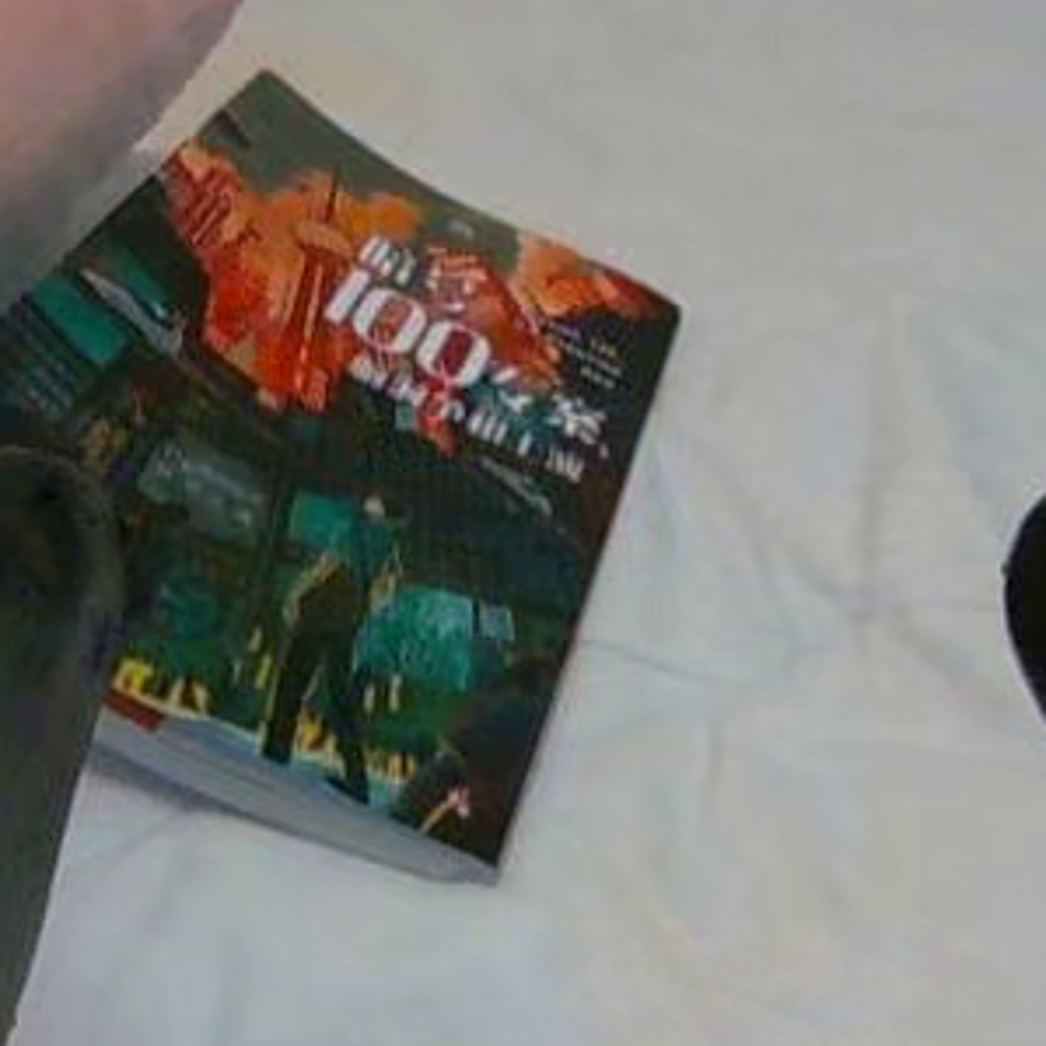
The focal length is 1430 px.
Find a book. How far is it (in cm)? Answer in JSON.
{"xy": [351, 400], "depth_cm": 34.6}
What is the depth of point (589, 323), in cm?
40.5
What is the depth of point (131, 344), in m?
0.325
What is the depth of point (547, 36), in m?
0.642
